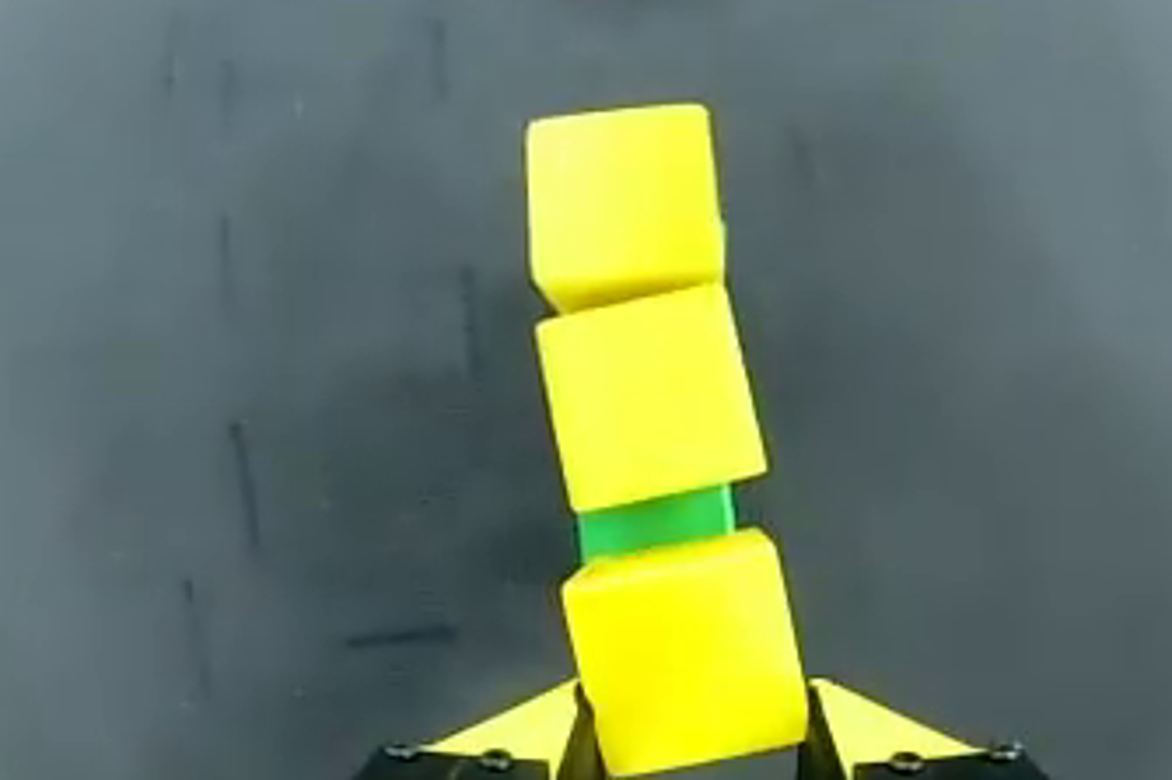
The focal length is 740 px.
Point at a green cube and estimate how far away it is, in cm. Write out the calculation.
Position in the image: (655, 522)
Edges: (578, 541), (732, 508)
Apparent size = sqrt((732 - 578)^2 + (541 - 508)^2) = 157 px
Real size ≈ 2.5 cm
Depth = focal length * real size / apparent size = 740 * 2.5 / 157 = 11.8 cm
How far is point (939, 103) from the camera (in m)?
0.210
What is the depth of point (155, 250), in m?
0.203
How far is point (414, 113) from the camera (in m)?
0.208
